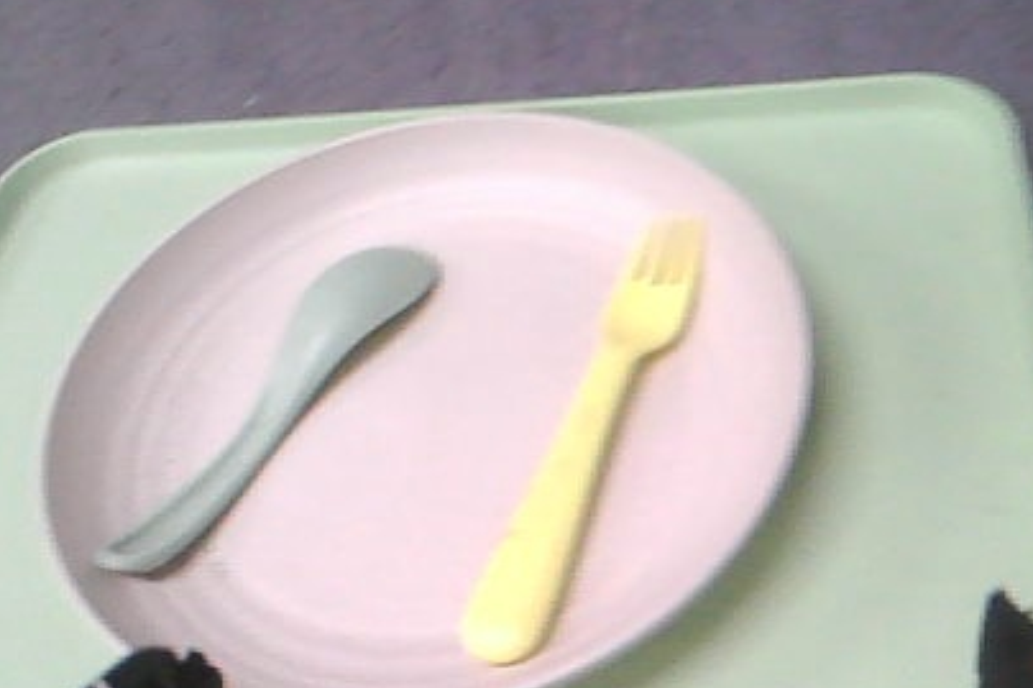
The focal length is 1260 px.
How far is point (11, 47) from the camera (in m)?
0.59
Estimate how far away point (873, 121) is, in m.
0.44
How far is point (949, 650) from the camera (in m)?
0.31
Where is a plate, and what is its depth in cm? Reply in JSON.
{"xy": [323, 594], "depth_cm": 35.2}
